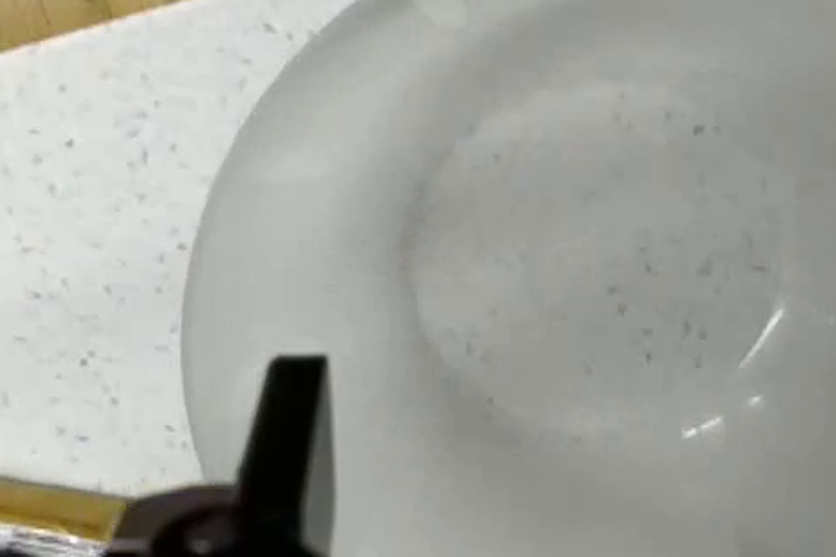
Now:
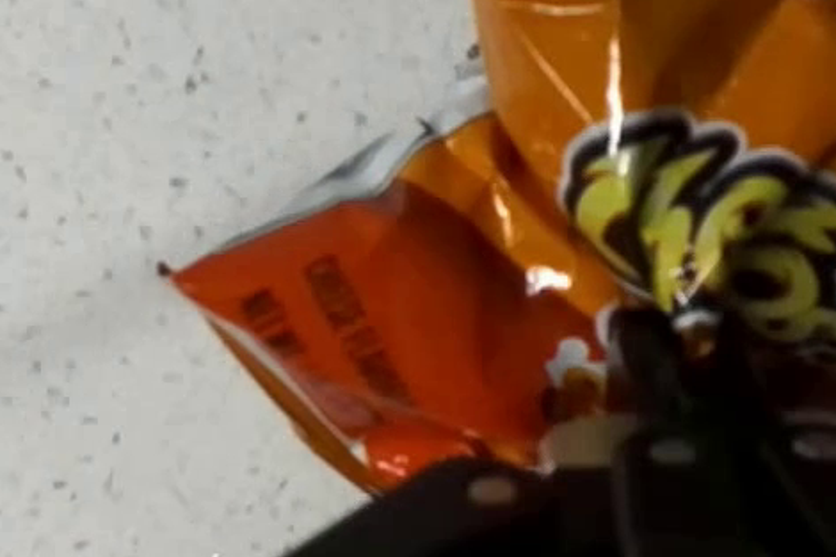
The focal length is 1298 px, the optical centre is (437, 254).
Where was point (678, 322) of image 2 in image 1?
out of view
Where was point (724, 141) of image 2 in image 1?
out of view
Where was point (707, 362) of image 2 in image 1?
out of view
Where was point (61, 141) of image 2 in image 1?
out of view
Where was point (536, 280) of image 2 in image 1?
out of view
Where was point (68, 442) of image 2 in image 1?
out of view
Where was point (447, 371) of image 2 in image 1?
out of view
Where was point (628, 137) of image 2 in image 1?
out of view
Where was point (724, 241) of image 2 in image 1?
out of view
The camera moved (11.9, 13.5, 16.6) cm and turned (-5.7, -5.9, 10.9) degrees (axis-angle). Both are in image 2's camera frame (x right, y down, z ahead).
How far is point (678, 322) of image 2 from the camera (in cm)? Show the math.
Match in image 1: out of view, so can't triangulate
Depth ≈ 15.2 cm
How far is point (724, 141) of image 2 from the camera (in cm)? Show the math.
Match in image 1: out of view, so can't triangulate
Depth ≈ 14.4 cm
